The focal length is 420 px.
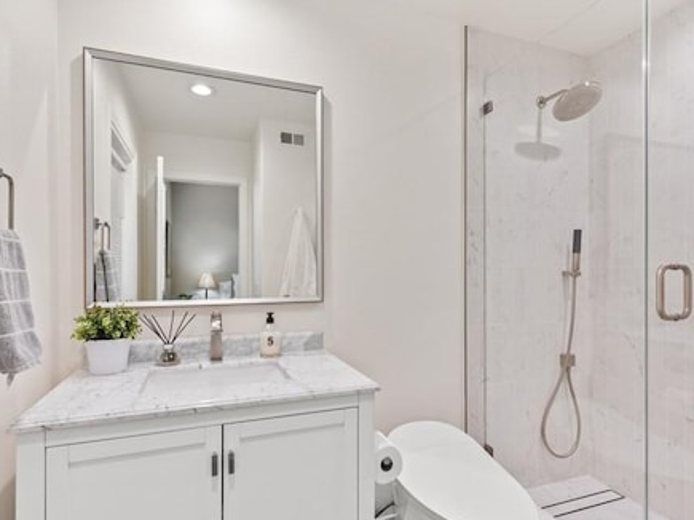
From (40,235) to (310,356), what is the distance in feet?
3.33

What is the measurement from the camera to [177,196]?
1631 millimetres

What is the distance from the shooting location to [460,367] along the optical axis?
2.04m

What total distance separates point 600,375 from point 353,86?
185 centimetres

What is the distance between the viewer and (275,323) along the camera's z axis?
174cm

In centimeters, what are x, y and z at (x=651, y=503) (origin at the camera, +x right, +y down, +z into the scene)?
(129, 103, 174)

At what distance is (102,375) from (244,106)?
113cm

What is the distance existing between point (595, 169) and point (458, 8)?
1020 millimetres

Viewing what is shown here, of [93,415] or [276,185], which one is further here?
[276,185]

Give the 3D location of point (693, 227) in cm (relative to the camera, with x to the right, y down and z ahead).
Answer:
(147, -14, 176)

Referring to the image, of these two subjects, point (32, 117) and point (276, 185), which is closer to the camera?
point (32, 117)

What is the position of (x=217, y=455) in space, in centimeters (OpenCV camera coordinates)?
(-34, 52, 111)

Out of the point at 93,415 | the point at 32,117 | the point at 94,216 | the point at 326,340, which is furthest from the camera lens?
the point at 326,340

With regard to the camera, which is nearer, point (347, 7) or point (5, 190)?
point (5, 190)

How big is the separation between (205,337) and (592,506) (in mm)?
1879

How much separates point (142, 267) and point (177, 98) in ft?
2.20

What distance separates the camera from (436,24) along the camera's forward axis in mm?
2026

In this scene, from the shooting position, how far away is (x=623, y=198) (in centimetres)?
198

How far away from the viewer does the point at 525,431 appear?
2051 mm

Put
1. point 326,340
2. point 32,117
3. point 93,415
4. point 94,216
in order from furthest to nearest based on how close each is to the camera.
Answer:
point 326,340, point 94,216, point 32,117, point 93,415

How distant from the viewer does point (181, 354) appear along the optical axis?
1.57 meters

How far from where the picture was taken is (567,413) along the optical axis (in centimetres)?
206

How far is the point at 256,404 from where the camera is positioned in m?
1.14
